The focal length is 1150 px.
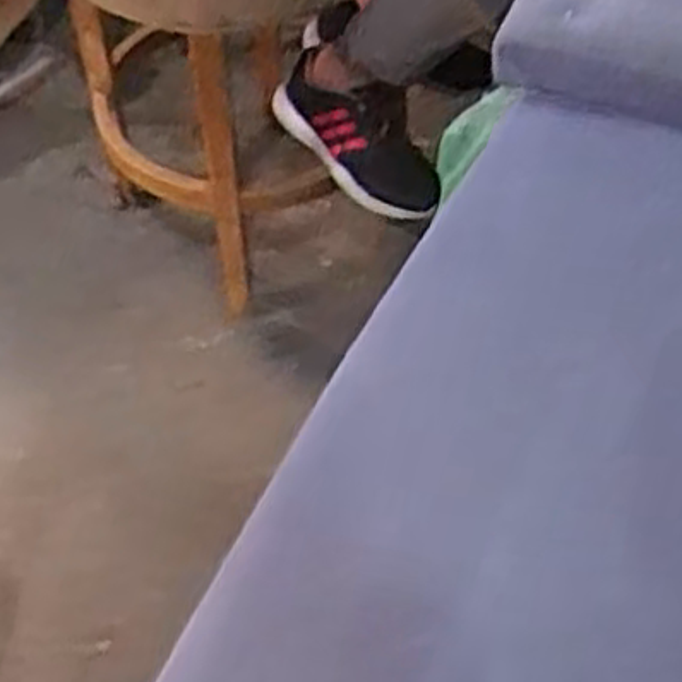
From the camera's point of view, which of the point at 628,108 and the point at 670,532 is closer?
the point at 670,532

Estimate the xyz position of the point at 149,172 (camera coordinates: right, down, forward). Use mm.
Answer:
(-259, -225, 1582)

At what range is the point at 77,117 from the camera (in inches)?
81.83

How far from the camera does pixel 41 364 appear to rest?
1713 mm

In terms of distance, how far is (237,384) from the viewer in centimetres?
161.3

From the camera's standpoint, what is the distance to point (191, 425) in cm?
158.8

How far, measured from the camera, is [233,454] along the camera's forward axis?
1529 mm

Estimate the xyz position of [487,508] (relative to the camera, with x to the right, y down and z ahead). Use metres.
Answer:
(0.077, 0.089, 0.606)

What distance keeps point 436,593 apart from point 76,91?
5.585ft

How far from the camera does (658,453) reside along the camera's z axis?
0.599 m

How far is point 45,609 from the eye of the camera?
140.8 cm

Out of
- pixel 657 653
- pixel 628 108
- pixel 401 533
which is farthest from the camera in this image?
pixel 628 108

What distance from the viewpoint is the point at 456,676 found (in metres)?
0.551

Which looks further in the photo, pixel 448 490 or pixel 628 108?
pixel 628 108

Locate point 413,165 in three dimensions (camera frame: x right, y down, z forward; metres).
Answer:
(0.087, -0.210, 1.428)

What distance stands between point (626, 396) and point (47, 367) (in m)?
1.242

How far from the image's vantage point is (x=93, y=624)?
1.379 m

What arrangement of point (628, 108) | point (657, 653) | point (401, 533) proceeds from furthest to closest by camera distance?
point (628, 108) > point (401, 533) > point (657, 653)

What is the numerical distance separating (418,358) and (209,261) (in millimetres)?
1129

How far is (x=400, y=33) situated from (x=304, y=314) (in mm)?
468

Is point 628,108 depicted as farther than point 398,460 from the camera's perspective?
Yes

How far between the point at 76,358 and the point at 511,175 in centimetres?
110.5

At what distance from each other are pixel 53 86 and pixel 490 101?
1.229 metres
